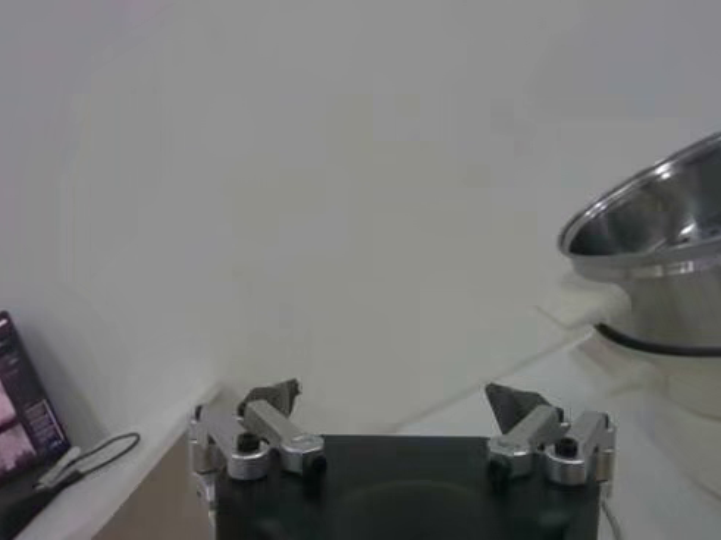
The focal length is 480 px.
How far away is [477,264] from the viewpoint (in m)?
0.695

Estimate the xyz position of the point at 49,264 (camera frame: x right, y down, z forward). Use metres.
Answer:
(-0.468, -0.007, 0.735)

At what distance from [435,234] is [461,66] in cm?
22.8

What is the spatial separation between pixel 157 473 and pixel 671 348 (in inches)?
20.86

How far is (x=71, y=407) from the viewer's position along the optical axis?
2.546 ft

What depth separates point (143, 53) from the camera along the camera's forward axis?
0.668m

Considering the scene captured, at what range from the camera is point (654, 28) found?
0.617 m

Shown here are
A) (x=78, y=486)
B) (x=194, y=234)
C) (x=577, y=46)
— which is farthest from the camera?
(x=194, y=234)

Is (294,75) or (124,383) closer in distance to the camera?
(294,75)

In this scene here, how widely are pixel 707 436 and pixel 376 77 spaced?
1.792 feet

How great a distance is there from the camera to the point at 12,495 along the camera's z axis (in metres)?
0.697

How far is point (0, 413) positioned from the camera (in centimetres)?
73.3

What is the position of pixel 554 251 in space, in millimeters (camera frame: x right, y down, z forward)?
(279, -26, 685)

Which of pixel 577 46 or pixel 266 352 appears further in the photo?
pixel 266 352

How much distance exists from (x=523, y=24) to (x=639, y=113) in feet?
0.650

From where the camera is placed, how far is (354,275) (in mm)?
710

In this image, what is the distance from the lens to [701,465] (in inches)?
14.17

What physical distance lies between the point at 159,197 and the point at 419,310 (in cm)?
41.2

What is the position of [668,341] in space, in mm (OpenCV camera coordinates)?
(205, 47, 312)

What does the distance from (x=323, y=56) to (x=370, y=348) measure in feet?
1.375

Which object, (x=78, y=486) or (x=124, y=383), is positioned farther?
(x=124, y=383)

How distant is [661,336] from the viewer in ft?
1.036

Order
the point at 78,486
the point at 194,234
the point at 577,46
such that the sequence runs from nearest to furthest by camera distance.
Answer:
1. the point at 78,486
2. the point at 577,46
3. the point at 194,234
